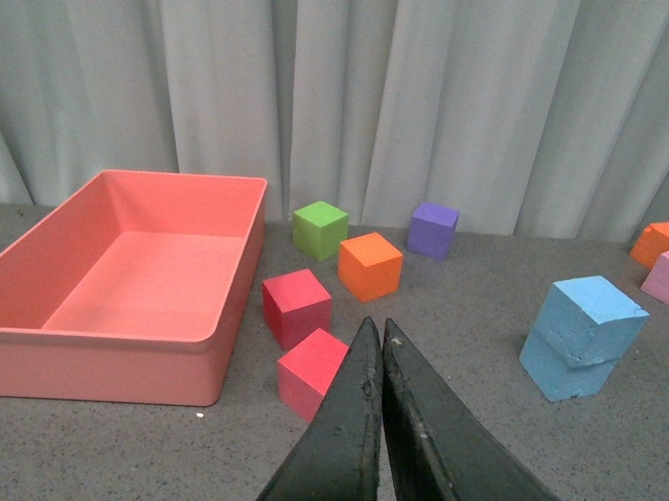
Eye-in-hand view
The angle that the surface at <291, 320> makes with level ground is 88°.
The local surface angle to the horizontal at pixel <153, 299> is 1°.
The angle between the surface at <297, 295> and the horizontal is 0°.
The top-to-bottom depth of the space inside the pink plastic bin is 10.0 centimeters.
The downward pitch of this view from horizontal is 33°.
